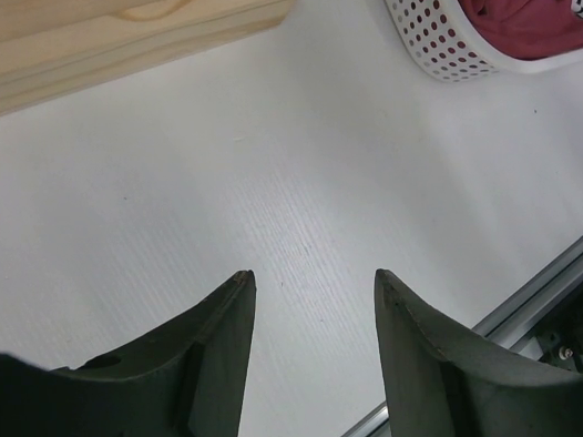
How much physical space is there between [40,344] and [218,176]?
0.154 m

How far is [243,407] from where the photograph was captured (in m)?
0.305

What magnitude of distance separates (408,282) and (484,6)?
9.17 inches

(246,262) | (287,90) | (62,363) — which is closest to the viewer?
(62,363)

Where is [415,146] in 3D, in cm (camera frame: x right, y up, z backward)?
(10.9, 6.3, -37.9)

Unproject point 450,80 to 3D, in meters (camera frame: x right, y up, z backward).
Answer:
(0.140, 0.122, -0.376)

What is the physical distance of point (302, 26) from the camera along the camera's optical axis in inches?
13.82

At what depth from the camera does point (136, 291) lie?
288 mm

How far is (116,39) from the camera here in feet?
0.820

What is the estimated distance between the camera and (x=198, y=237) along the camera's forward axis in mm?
306

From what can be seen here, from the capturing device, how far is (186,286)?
30.0 centimetres

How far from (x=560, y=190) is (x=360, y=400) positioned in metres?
0.305

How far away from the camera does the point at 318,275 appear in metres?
0.335

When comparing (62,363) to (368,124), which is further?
(368,124)

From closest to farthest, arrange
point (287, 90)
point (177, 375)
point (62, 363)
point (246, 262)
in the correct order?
point (177, 375)
point (62, 363)
point (246, 262)
point (287, 90)

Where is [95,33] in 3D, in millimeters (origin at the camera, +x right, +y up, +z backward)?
(-109, 103, -246)

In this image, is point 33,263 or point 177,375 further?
point 33,263

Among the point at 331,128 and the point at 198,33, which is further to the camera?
the point at 331,128

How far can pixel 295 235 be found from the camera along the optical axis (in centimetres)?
33.1

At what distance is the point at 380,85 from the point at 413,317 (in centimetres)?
31.0

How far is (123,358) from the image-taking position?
7.6cm

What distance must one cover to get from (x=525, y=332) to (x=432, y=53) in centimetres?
27.3

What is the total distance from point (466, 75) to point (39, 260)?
344 mm
